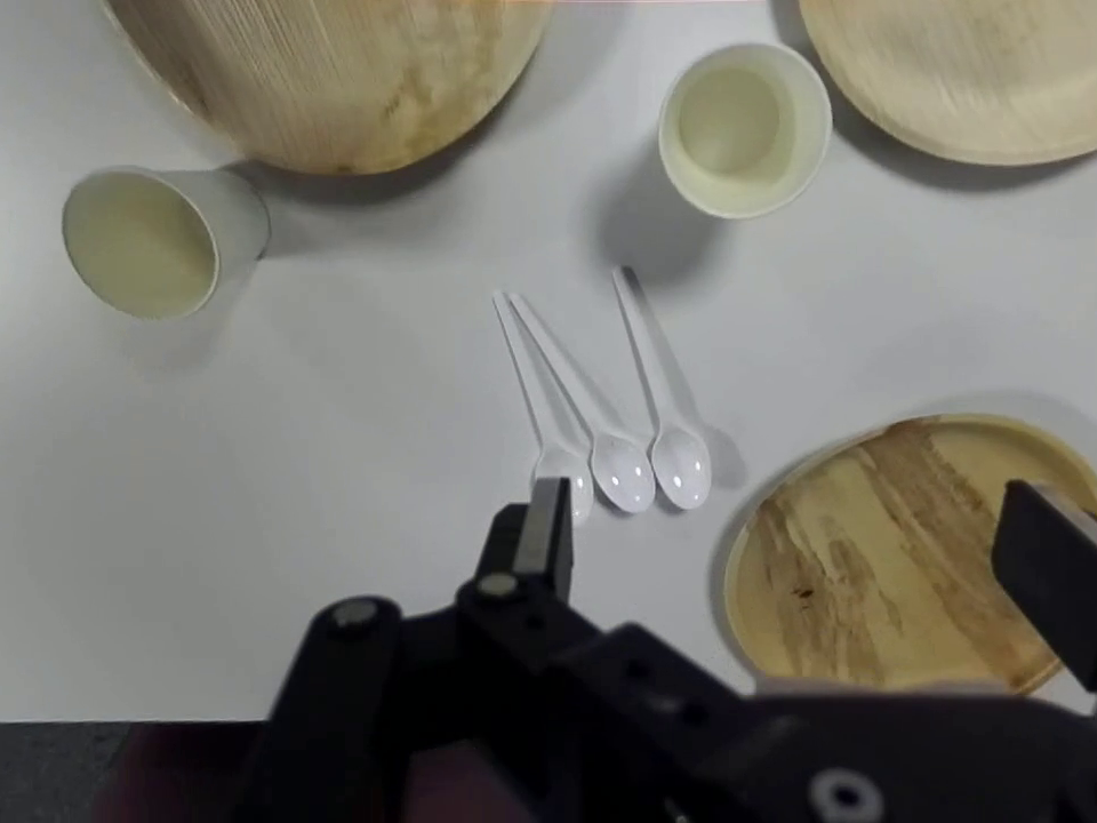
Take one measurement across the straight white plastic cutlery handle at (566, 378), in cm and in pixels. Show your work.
Real size: about 9.8 cm
Edges: (511, 301), (603, 429)
Apparent size = sqrt((603 - 511)^2 + (429 - 301)^2) = 158 px
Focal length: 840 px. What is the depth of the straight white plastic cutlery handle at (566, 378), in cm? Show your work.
Depth = focal length * real size / apparent size = 840 * 9.8 / 158 = 52.1 cm
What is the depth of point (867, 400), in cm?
52.2
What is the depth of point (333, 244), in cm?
49.0
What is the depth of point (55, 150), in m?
0.474
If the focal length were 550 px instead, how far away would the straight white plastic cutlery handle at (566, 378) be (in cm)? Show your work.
Depth = focal length * real size / apparent size = 550 * 9.8 / 158 = 34.1 cm
